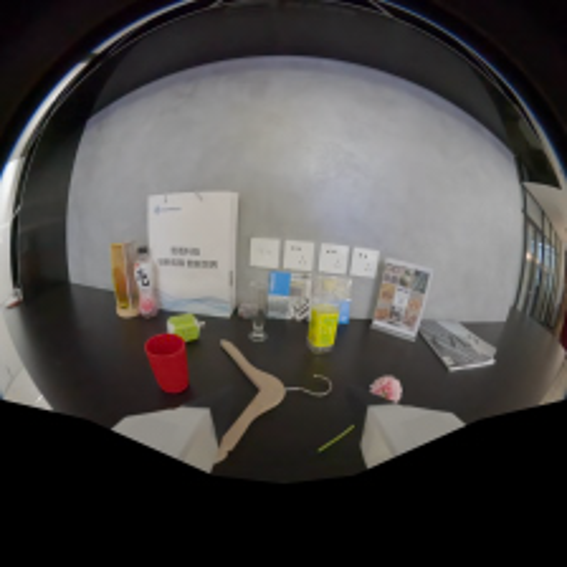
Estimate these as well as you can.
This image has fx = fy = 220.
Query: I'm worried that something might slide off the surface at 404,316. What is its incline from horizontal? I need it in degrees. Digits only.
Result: 85
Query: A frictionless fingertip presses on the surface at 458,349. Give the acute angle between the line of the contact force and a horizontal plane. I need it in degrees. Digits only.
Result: 90
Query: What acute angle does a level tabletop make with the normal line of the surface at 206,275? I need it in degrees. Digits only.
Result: 4
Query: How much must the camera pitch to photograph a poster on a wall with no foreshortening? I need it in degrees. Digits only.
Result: 17
